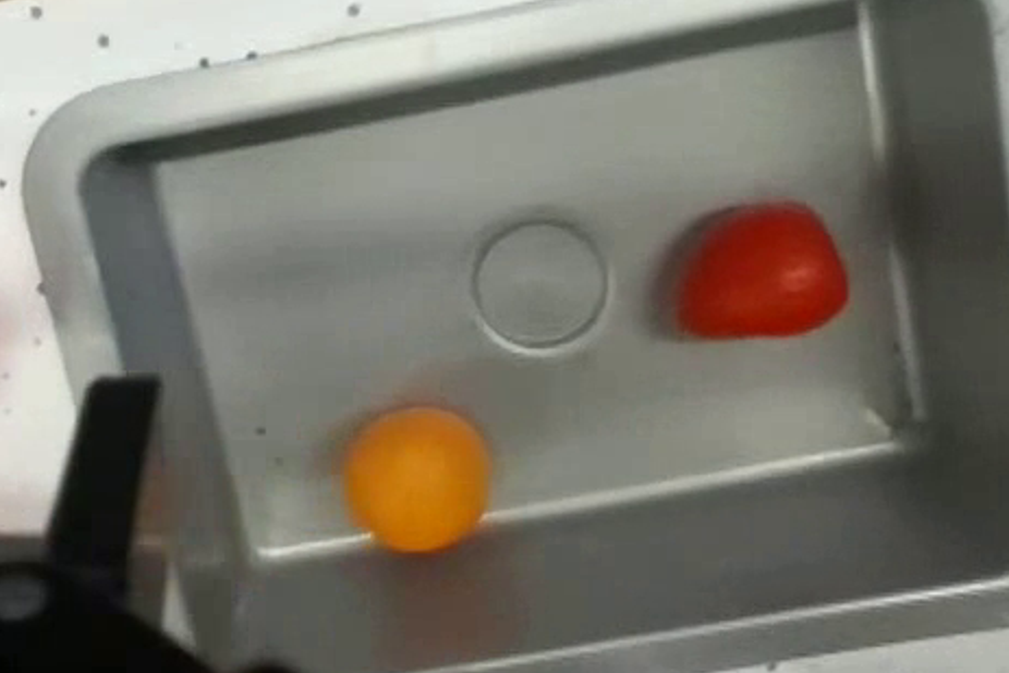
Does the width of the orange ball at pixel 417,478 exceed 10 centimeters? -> No
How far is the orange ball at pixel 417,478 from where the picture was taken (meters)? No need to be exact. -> 0.44 meters
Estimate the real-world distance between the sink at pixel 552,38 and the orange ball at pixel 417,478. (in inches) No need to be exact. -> 5 inches
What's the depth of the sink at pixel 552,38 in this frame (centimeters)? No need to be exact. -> 36 centimeters
